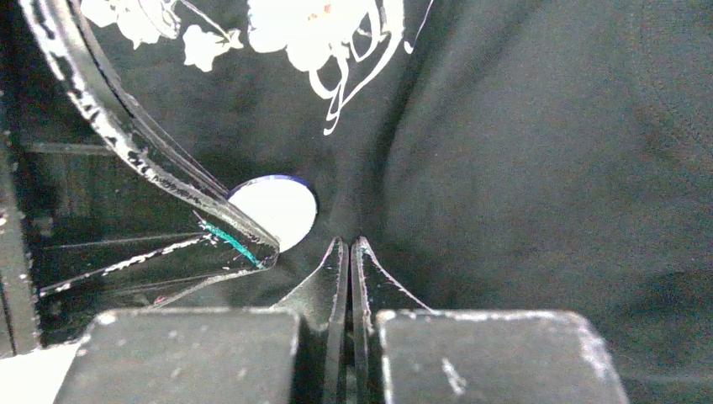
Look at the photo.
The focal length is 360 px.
In the real scene, pixel (182, 71) and pixel (403, 236) are separated by thirteen centimetres, point to point.
Comparing how far pixel (182, 71) and pixel (657, 199) are from the camera, the farther is pixel (182, 71).
The camera sees pixel (69, 44) at a depth of seven centimetres.
The distance from the camera to pixel (583, 29) is fifteen centimetres.
The range from the camera to pixel (671, 90) is fourteen centimetres.
Seen from the camera, pixel (567, 31) lies at a depth of fifteen centimetres.
